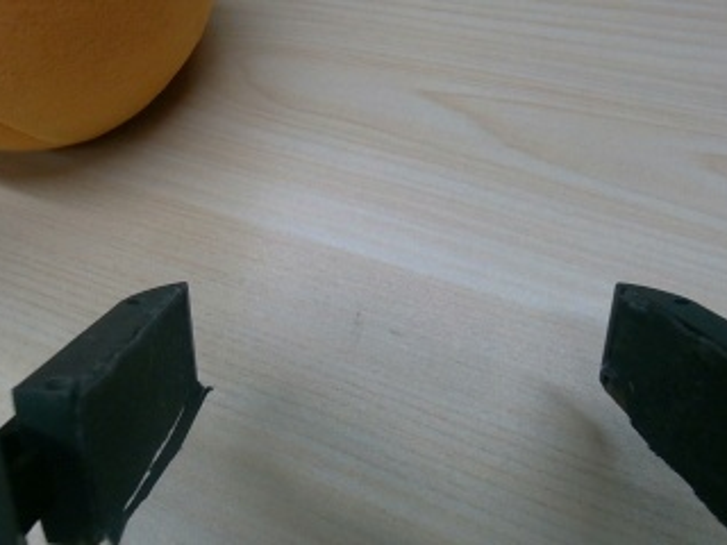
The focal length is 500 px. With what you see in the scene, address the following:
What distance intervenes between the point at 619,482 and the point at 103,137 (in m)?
0.178

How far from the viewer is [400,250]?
0.133 m

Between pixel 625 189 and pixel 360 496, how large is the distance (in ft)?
0.356

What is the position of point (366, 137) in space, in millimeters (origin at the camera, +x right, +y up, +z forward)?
(1, 43, 157)

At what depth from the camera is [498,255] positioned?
130mm

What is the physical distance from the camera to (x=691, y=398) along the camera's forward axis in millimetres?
72

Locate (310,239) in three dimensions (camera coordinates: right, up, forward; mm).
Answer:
(-15, 9, 137)

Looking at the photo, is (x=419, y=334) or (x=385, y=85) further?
(x=385, y=85)

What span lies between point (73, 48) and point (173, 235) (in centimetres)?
5.2

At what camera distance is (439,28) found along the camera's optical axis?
0.188m

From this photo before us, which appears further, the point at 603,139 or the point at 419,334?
the point at 603,139

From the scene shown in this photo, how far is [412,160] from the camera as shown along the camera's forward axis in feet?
0.495

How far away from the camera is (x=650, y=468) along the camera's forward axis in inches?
3.91

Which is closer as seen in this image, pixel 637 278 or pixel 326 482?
pixel 326 482

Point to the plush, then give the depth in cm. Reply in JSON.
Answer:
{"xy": [23, 69], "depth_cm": 11.4}

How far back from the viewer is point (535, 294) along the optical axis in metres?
0.123

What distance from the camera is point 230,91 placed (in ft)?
0.575

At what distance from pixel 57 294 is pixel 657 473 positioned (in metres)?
0.149
